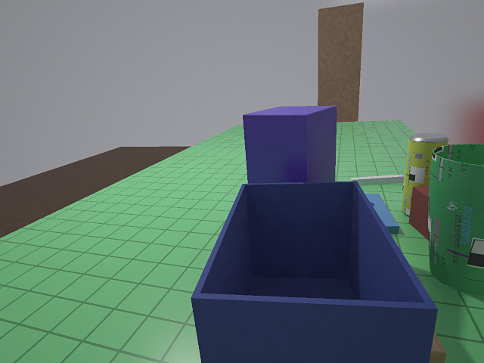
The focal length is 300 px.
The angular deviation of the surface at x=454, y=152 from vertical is 1 degree.
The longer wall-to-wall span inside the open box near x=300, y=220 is 0.180 metres.
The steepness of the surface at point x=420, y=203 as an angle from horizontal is 90 degrees.
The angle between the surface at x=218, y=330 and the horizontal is 90 degrees.
